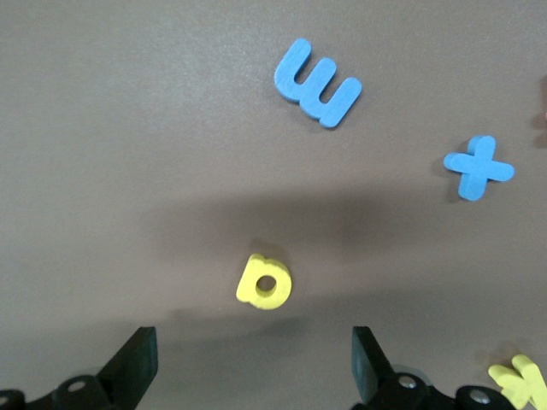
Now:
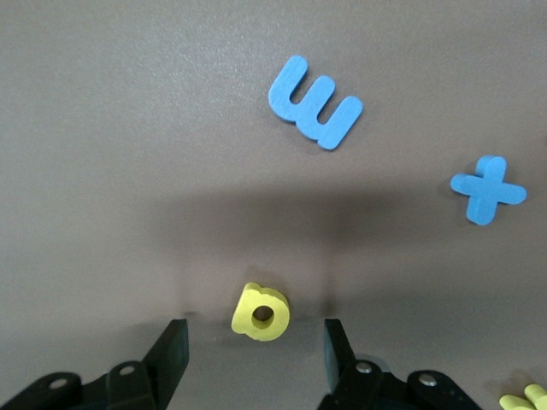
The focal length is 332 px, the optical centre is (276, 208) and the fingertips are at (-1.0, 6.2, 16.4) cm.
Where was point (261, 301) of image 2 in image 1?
[265, 271]
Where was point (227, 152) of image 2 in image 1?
[235, 130]
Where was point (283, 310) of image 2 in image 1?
[285, 279]
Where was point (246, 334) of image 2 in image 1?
[250, 302]
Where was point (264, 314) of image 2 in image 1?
[267, 284]
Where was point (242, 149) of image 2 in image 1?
[249, 127]
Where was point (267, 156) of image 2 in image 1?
[272, 134]
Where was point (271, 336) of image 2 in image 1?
[273, 304]
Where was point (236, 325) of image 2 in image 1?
[240, 294]
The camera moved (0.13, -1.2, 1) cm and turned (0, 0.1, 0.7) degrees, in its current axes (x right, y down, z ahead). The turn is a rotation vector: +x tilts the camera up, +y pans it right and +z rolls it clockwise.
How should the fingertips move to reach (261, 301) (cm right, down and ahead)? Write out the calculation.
In image 1: (265, 271)
Lens distortion: small
Corrected for the turn = (265, 271) rotated by (0, -0.1, -0.7) degrees = (265, 271)
Shift in y = 271 - 301 = -30 px
Pixels from centre = 271 - 208 = 63 px
Depth = (focal length * move down - pixels from centre * move ahead) / shift = (332 * (-1.2) - 63 * 1) / (-30) = (-398.4 - 63) / (-30) = -461.4 / (-30) = 15.4 cm
Right of the camera = (x - centre x) * depth / focal length = (261 - 276) * 15.4 / 332 = -0.7 cm
Down from the camera = (y - centre y) * depth / focal length = (301 - 208) * 15.4 / 332 = 4.3 cm
Offset = (right, down, depth) - fingertips = (-0.7, 4.3, 15.4) - (-1.0, 6.2, 16.4) = (0.3, -1.9, -1.0) cm
Between the fingers? no
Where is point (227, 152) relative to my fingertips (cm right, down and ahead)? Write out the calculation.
In image 1: (235, 130)
Lens distortion: small
Corrected for the turn = (235, 130) rotated by (0, -0.1, -0.7) degrees = (233, 130)
Shift in y = 130 - 152 = -22 px
Pixels from centre = 130 - 208 = -78 px
Depth = (focal length * move down - pixels from centre * move ahead) / shift = (332 * (-1.2) - (-78) * 1) / (-22) = (-398.4 - (-78)) / (-22) = -320.4 / (-22) = 14.6 cm
Right of the camera = (x - centre x) * depth / focal length = (227 - 276) * 14.6 / 332 = -2.2 cm
Down from the camera = (y - centre y) * depth / focal length = (152 - 208) * 14.6 / 332 = -2.5 cm
Offset = (right, down, depth) - fingertips = (-2.2, -2.5, 14.6) - (-1.0, 6.2, 16.4) = (-1.2, -8.7, -1.8) cm
Between the fingers? no
